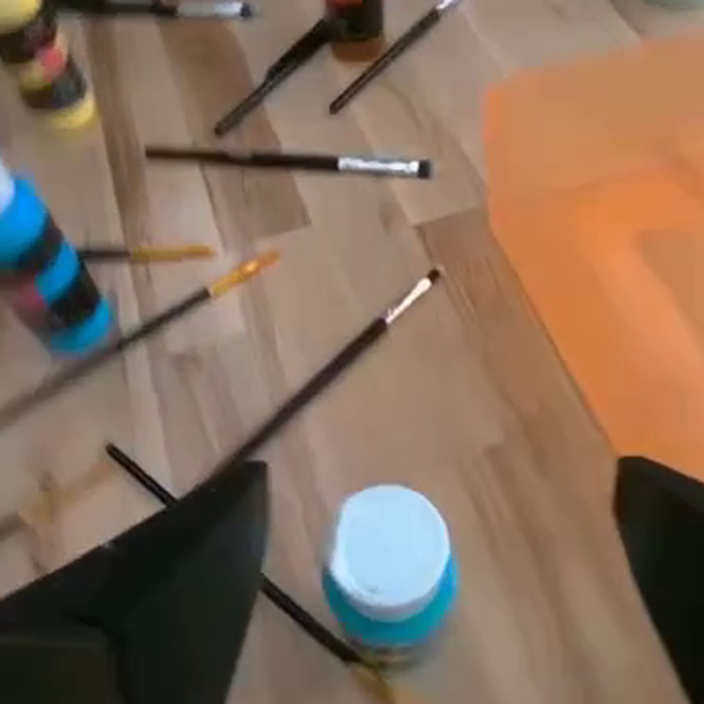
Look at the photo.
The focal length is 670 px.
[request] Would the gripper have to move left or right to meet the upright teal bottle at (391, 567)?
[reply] Relative to the end effector, the upright teal bottle at (391, 567) falls on the left.
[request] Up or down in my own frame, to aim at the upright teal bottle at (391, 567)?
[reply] Going by the hand-eye camera, the hand must shift toward the upright teal bottle at (391, 567) down.
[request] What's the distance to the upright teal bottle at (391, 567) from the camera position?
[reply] The distance from the camera to the upright teal bottle at (391, 567) is 138 millimeters.
